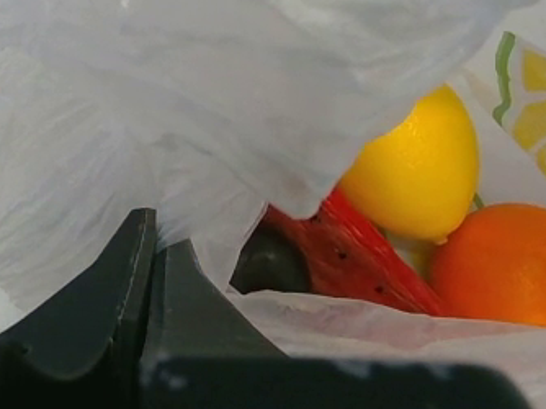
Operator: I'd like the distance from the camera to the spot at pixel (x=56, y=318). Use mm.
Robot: 84
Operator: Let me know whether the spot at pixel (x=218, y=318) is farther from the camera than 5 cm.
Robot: Yes
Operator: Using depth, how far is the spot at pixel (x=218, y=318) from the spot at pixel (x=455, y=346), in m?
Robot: 0.231
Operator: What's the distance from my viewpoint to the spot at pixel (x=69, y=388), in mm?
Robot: 42
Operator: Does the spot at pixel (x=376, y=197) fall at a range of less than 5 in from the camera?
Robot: No
